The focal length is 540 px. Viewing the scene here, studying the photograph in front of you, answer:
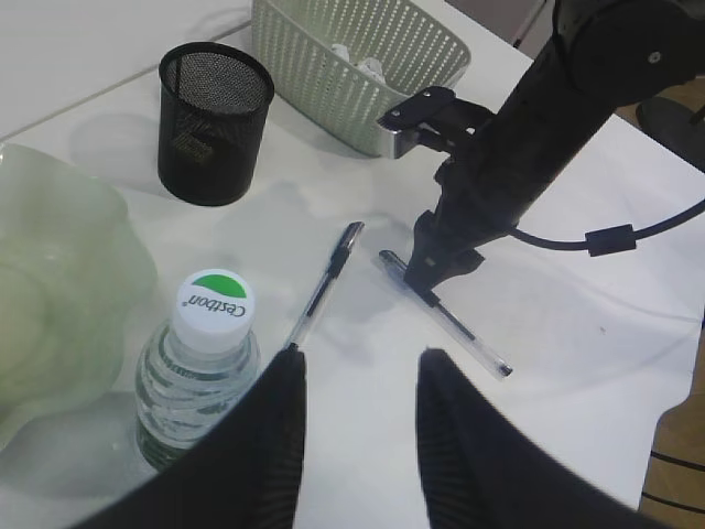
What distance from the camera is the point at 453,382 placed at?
0.10 m

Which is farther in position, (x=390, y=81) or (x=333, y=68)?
(x=390, y=81)

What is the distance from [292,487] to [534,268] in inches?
19.24

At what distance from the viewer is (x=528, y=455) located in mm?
78

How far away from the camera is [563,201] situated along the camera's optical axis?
0.63 meters

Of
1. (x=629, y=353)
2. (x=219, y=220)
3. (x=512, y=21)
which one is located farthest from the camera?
(x=512, y=21)

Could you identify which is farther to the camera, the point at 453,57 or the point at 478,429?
the point at 453,57

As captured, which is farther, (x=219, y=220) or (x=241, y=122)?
(x=219, y=220)

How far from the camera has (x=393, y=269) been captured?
48.9 cm

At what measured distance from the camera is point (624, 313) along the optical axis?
554mm

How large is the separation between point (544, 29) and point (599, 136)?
1.17m

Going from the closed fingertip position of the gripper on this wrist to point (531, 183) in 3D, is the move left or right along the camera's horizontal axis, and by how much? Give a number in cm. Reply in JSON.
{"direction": "right", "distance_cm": 10.7}

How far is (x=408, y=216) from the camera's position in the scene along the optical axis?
0.54 metres

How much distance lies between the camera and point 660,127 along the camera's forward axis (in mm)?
2395

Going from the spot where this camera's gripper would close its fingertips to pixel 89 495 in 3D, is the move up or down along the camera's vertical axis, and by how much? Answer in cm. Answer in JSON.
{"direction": "down", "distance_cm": 11.3}

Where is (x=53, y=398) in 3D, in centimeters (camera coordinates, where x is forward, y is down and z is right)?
(31.8, 8.8, -17.5)

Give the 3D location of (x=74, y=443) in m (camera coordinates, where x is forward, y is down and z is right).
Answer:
(0.330, 0.119, -0.169)

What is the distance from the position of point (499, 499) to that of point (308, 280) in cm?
39.2

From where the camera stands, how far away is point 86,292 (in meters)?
0.38

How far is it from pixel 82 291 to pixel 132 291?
0.06 metres

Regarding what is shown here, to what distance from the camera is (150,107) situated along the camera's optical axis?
50.9cm

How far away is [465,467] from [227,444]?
0.04 metres

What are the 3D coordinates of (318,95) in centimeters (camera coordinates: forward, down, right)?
(53.4, -14.9, -3.4)

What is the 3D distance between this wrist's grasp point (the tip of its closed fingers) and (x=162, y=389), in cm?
15.4

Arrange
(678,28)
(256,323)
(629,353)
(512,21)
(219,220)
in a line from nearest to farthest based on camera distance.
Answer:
(678,28) → (256,323) → (219,220) → (629,353) → (512,21)

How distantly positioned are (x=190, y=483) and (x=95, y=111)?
0.49m

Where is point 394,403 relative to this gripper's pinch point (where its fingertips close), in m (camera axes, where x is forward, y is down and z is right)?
(0.294, 0.088, 0.029)
